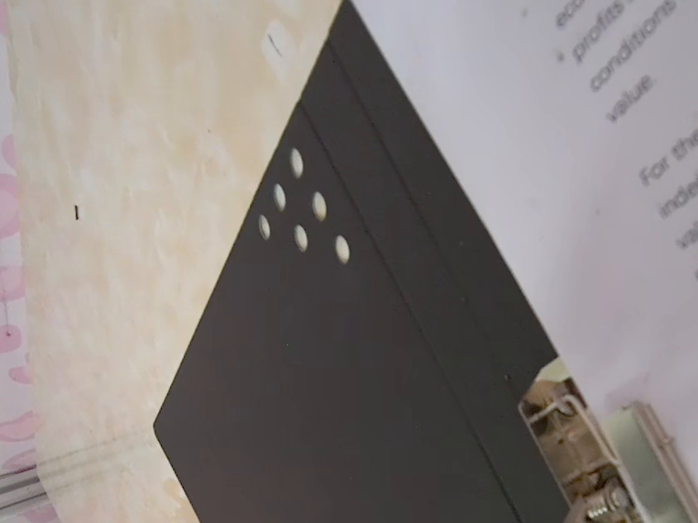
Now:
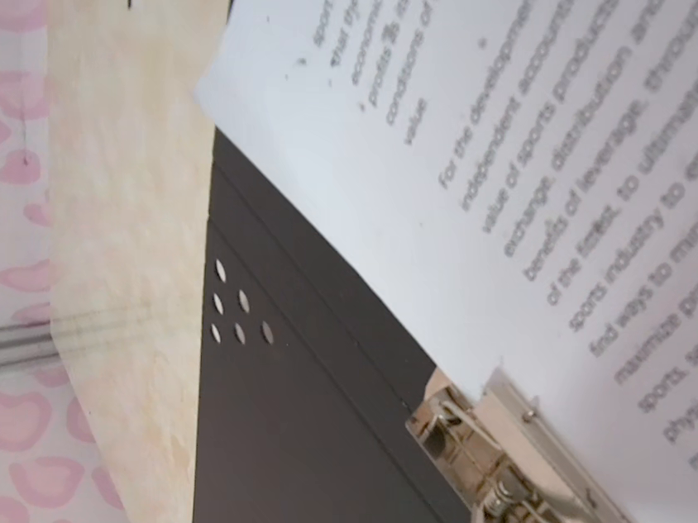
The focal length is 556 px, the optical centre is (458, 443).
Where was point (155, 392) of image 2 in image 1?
[126, 504]
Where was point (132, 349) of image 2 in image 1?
[104, 471]
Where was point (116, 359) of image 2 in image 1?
[92, 483]
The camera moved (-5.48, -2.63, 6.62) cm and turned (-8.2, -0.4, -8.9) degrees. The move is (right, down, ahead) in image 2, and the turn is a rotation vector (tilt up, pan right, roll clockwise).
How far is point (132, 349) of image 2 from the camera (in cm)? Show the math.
Match in image 1: (104, 471)
Lens distortion: small
With the camera's turn undone = (104, 471) rotated by (8.2, 0.4, 8.9) degrees = (112, 336)
Disparity in x = 112 - 132 = -20 px
Pixels from centre = 112 - 458 = -346 px
Depth = (focal length × move right - pixels from centre × move ahead) / disparity = (556 × (-5.48) - (-346) × 6.62) / (-20) = (-3046.88 - (-2290.52)) / (-20) = -756.36 / (-20) = 37.8 cm
